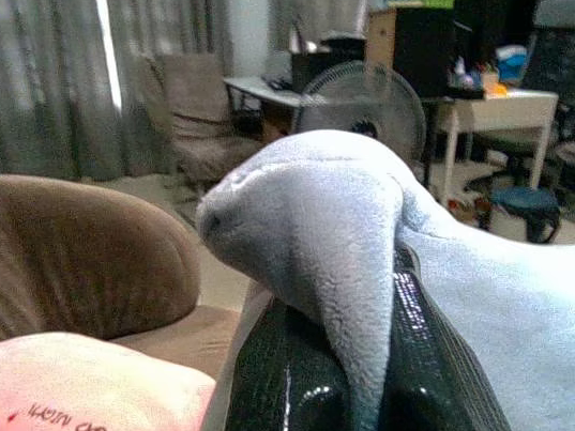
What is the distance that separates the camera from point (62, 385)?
1.645 ft

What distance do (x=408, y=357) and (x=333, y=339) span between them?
10mm

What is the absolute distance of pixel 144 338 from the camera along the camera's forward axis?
32.42 inches

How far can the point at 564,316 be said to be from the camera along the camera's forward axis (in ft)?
0.330

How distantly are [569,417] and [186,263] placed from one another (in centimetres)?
84.5

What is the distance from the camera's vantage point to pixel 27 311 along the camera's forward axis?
0.729 m

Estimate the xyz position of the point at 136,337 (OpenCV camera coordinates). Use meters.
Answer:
(-0.282, 0.229, 0.828)

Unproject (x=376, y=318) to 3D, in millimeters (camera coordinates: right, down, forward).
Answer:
(12, 14, 60)

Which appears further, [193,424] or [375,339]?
[193,424]

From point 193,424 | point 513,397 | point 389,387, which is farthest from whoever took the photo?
point 193,424

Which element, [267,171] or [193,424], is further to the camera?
[193,424]

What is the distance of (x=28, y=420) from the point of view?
1.463 ft

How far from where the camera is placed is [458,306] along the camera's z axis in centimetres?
9.7

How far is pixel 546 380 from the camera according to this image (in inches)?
3.62

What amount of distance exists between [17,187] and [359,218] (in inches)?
34.14

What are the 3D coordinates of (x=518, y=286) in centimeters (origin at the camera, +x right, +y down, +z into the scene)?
(5.6, 1.7, 10.3)

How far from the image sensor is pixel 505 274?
0.343 ft

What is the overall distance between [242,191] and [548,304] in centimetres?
8.0

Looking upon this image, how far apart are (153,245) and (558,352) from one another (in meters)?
0.800

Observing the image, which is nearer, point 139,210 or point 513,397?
point 513,397

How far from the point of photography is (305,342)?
0.063 meters

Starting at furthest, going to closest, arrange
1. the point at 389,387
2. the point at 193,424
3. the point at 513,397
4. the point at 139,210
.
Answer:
the point at 139,210 → the point at 193,424 → the point at 513,397 → the point at 389,387

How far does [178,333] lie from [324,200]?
83.3 centimetres
